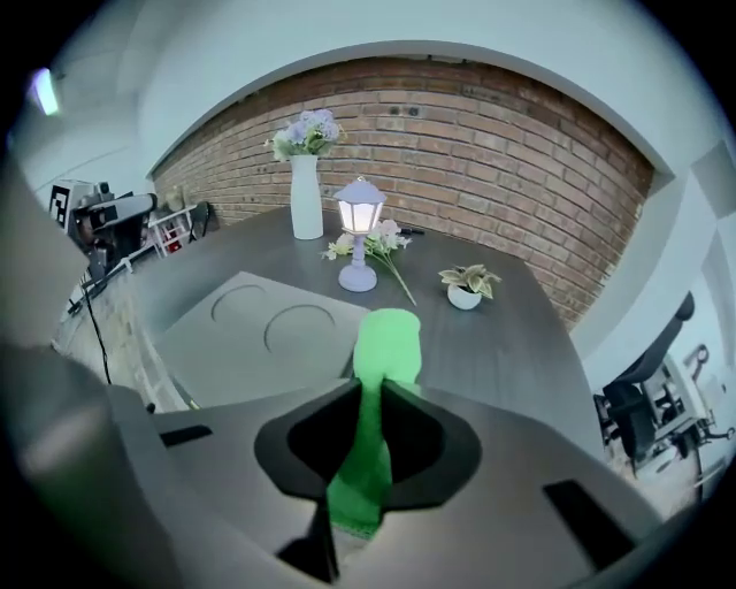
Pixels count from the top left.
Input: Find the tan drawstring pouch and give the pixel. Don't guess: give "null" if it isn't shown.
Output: null
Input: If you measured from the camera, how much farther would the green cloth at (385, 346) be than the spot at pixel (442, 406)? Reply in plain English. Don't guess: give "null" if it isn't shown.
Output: Depth difference is 0.042 m.
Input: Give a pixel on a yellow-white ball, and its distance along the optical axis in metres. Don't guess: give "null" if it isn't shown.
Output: null
